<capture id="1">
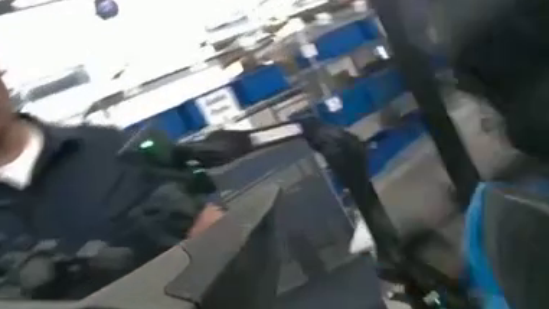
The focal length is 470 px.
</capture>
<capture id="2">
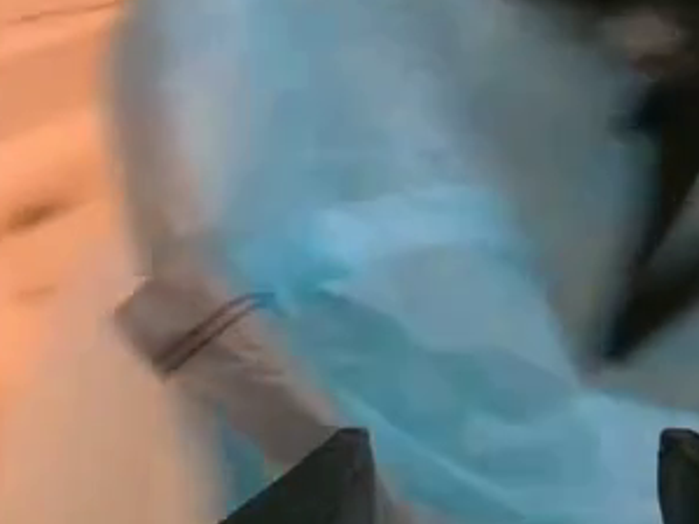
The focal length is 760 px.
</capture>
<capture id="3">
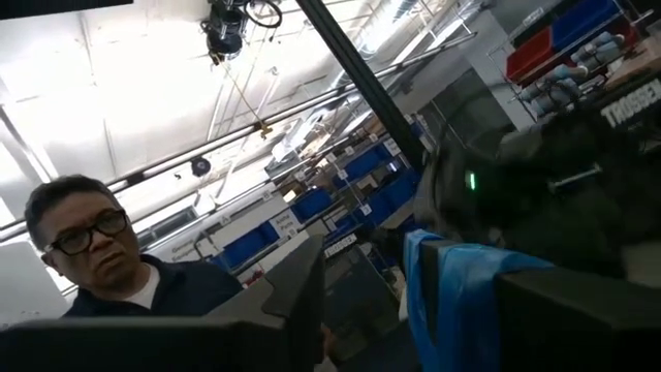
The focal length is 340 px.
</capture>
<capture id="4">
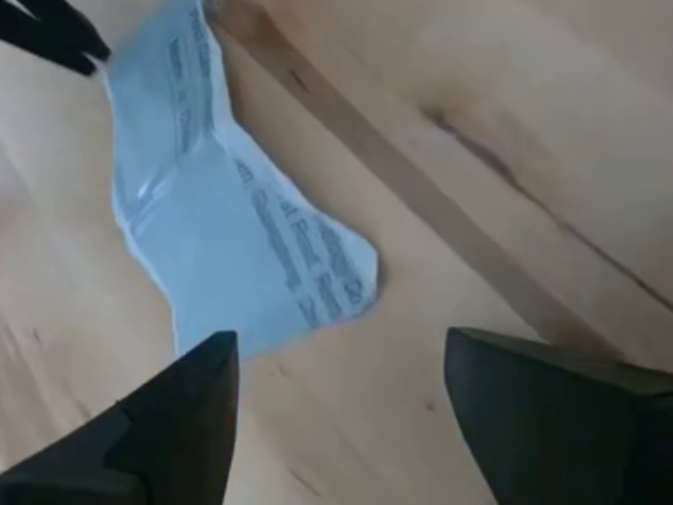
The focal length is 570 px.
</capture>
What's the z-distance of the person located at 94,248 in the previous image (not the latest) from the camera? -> 0.59 m.
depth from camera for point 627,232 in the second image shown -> 0.21 m.
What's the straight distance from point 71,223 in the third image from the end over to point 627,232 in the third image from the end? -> 0.31 m.
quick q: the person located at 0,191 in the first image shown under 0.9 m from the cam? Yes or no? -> Yes.
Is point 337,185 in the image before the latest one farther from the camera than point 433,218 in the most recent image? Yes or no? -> Yes.
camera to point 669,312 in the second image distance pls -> 0.20 m.
